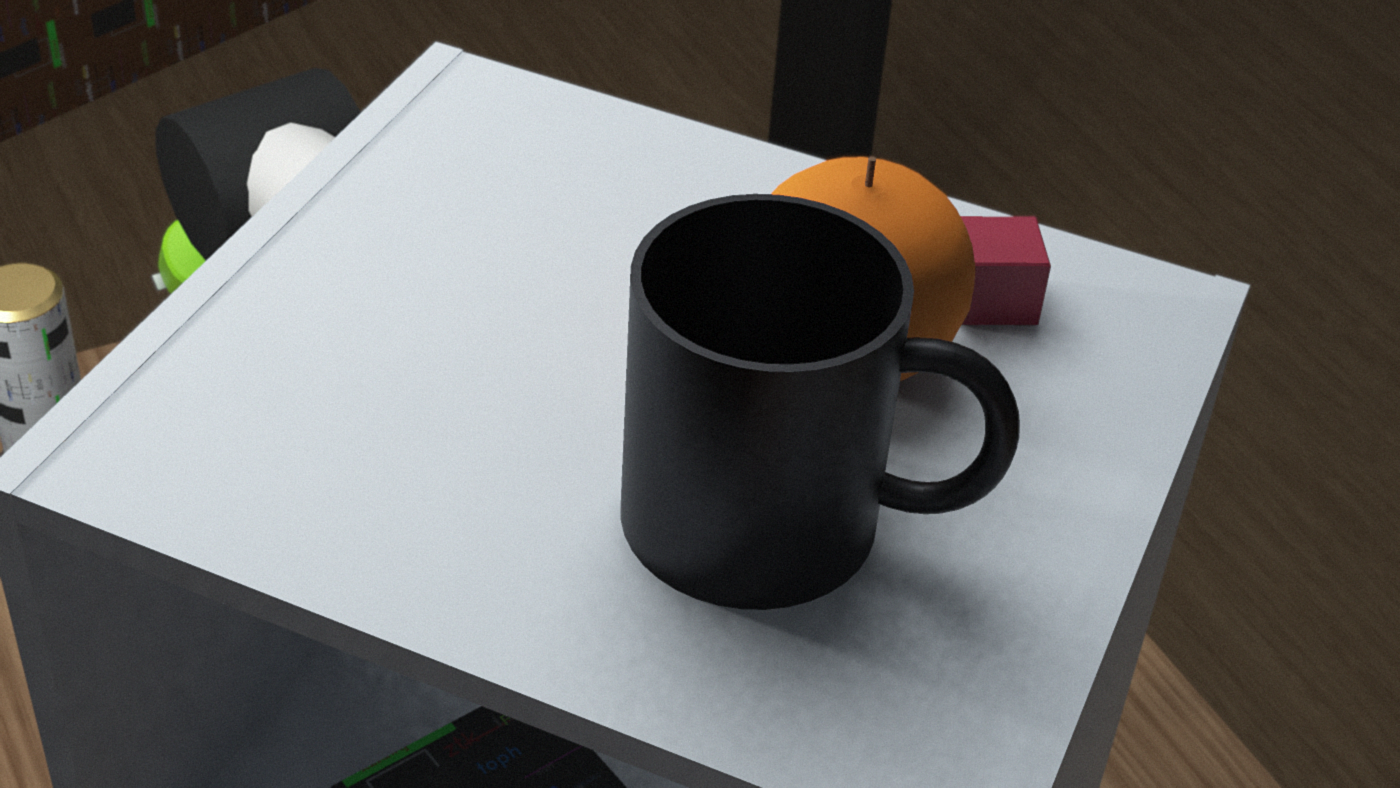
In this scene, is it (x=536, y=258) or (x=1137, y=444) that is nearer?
(x=1137, y=444)

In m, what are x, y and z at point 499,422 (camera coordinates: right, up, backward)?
(-0.065, -0.009, -0.668)

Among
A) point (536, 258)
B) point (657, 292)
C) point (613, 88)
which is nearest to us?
point (657, 292)

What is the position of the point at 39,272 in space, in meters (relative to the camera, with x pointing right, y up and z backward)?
(-0.388, 0.071, -1.208)

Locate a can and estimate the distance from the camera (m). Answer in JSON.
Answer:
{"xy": [32, 348], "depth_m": 1.197}

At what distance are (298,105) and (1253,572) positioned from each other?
187.7 centimetres

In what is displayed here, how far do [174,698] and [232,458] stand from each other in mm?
165

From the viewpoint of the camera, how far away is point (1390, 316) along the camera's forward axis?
3209mm

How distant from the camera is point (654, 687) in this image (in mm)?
588

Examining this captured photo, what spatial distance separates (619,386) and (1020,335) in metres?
0.143

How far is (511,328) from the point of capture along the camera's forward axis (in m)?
0.703

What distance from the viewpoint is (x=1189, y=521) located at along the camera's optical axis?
2.843 metres

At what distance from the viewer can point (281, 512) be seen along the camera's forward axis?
63.2cm

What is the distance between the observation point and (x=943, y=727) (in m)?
0.583

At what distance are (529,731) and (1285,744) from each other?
193.2 centimetres

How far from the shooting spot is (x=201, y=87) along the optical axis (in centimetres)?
349.6

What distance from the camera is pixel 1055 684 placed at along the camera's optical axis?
1.958ft

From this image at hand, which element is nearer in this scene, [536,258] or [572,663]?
[572,663]
